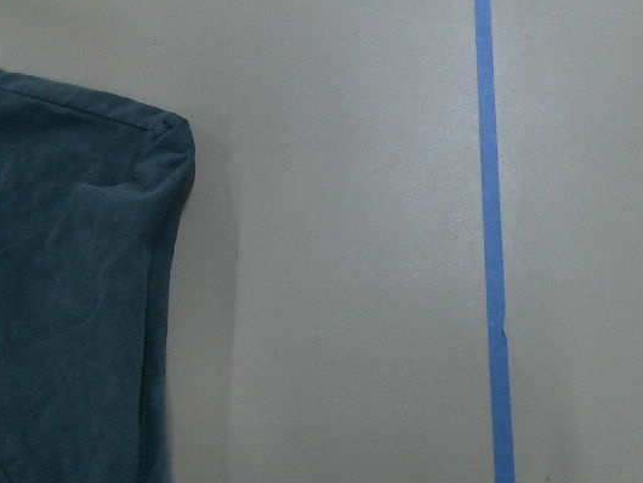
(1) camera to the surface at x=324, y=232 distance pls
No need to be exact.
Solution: Approximately 13 in.
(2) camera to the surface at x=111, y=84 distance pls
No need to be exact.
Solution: Looks like 15 in.
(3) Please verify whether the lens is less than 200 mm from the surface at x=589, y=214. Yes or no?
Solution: no
